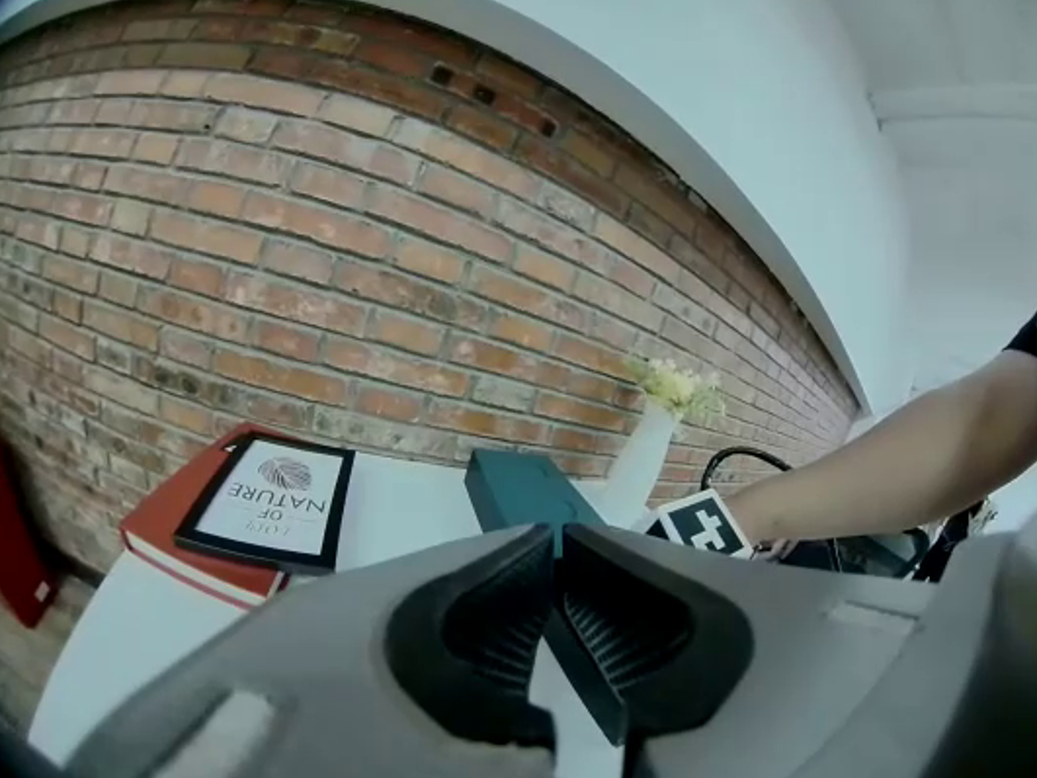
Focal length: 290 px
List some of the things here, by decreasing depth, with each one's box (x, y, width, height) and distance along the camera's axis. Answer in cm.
1. white flower vase: [600, 399, 80, 129]; 54.1 cm
2. dark teal box: [465, 450, 140, 97]; 40.2 cm

